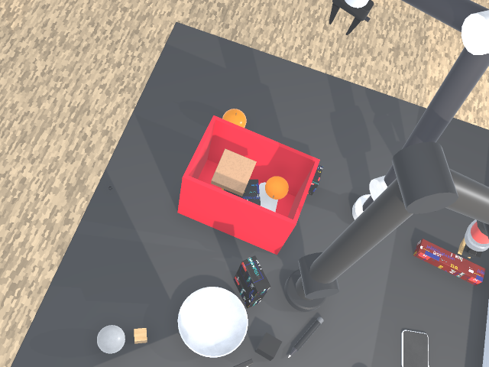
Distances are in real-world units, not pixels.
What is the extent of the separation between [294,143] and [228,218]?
15.16 inches

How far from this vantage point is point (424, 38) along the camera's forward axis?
3014 mm

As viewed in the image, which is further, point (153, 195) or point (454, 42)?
point (454, 42)

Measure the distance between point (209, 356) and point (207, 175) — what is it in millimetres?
515

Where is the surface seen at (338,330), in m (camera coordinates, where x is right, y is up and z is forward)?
(0.248, -0.390, 1.533)

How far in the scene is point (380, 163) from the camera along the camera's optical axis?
1788 millimetres

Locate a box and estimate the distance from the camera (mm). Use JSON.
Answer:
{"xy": [449, 262], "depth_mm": 1632}

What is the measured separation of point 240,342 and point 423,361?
49.4cm

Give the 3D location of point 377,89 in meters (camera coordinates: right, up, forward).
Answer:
(0.649, 0.459, 2.817)

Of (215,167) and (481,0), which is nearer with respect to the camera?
(215,167)

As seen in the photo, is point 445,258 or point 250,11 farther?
point 250,11

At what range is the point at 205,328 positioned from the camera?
4.844 feet

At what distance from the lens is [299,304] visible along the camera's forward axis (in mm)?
1511

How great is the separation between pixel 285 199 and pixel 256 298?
343 mm

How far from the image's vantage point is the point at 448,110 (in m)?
1.22

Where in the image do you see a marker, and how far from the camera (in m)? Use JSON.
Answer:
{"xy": [306, 336], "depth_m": 1.497}

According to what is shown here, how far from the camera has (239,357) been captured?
146.2 cm

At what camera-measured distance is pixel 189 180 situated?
141.8 centimetres

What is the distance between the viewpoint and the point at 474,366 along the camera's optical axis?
1.55 meters
